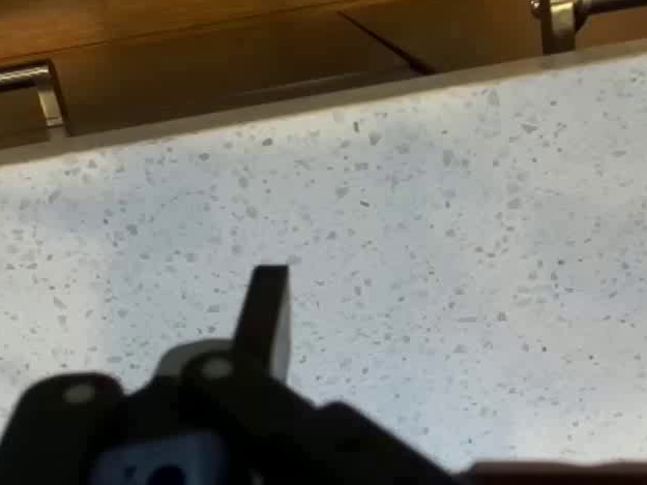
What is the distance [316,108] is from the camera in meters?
0.277

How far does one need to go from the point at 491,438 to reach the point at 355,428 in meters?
0.250

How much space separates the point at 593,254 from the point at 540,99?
0.224ft

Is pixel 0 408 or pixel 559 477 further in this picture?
pixel 0 408

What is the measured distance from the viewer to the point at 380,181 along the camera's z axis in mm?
283

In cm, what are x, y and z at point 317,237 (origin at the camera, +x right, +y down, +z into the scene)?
(-0.2, -0.2, 28.9)

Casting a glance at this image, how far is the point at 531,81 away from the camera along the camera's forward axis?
0.273m

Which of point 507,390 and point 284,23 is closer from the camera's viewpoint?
point 507,390

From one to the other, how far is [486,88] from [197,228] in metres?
0.118

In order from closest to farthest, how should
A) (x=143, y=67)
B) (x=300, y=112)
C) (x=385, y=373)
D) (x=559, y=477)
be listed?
(x=559, y=477) → (x=300, y=112) → (x=385, y=373) → (x=143, y=67)

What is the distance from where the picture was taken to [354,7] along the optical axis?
1196 mm

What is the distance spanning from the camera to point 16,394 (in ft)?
0.992

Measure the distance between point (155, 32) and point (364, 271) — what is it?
994 mm

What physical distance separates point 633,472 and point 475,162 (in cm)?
19.6

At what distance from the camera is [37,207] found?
276 millimetres

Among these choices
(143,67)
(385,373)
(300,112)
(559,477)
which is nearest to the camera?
(559,477)

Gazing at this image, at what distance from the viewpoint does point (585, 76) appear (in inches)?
10.78

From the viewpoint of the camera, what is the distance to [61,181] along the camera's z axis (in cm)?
27.4

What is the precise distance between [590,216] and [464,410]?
9.7cm

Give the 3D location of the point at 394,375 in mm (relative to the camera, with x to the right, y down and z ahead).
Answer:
(29, 55, 312)

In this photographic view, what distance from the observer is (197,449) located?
11.2 centimetres

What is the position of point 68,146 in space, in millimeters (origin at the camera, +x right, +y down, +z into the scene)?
(-93, -36, 281)

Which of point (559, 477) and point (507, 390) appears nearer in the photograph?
point (559, 477)
